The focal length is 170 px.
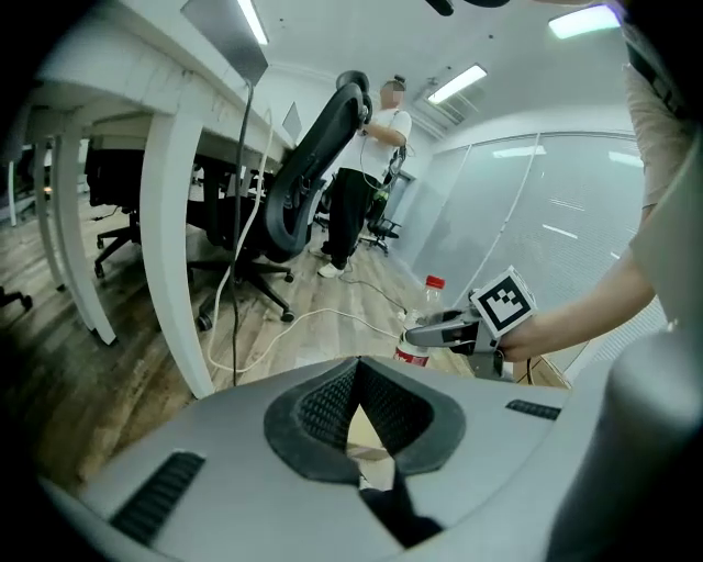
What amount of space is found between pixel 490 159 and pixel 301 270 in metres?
2.647

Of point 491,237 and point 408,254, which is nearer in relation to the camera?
point 491,237

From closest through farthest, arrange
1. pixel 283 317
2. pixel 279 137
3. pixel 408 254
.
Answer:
1. pixel 279 137
2. pixel 283 317
3. pixel 408 254

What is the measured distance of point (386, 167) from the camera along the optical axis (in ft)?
3.611

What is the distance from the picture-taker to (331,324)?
939 mm

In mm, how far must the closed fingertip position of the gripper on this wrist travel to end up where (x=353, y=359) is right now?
13

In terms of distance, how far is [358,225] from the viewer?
132.1cm

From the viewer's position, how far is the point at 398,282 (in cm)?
206.2

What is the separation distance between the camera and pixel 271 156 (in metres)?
0.359

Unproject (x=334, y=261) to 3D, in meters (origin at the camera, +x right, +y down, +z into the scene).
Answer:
(-0.185, -0.174, 1.447)

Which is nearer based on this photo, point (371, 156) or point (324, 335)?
point (324, 335)

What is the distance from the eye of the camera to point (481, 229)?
155.5cm

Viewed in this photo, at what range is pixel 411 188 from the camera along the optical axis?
334.2cm

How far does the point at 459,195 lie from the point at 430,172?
4.241 ft

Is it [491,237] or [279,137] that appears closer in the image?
[279,137]

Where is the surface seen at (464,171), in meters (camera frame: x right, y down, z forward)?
(1.615, -1.637, 1.939)

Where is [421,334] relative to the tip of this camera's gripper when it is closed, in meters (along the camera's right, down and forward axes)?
(0.090, 0.026, 0.123)

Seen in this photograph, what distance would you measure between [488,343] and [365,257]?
89.08 inches

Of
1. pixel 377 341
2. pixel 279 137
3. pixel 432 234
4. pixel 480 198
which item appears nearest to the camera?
pixel 279 137

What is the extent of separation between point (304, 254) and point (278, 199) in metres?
1.142

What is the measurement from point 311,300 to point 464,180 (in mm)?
2583

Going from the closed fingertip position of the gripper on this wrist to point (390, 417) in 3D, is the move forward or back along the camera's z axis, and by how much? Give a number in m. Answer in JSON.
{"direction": "back", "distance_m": 0.035}

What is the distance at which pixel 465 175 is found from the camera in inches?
75.25

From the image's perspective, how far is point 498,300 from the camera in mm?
166

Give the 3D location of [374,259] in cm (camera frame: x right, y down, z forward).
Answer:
(28.2, -33.2, 248.9)

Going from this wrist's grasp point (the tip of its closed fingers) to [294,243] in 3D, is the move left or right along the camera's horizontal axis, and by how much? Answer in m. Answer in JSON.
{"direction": "left", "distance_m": 0.252}

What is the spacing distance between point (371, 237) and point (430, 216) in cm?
120.1
